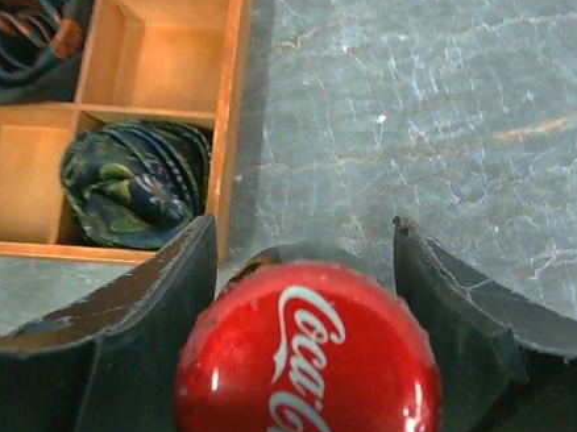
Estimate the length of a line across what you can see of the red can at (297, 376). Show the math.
Real size ≈ 4.5 cm
Edge pixels: (177, 376), (438, 376)
Size in pixels = 438 - 177 = 261 px
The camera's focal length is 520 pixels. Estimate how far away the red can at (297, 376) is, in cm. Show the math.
Depth = focal length * real size / size in pixels = 520 * 4.5 / 261 = 9.0 cm
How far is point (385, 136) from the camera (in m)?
0.355
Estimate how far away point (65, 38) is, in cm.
29.6
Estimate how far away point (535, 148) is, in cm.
35.7
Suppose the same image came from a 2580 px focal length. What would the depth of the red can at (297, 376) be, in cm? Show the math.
Depth = focal length * real size / size in pixels = 2580 * 4.5 / 261 = 44.5 cm
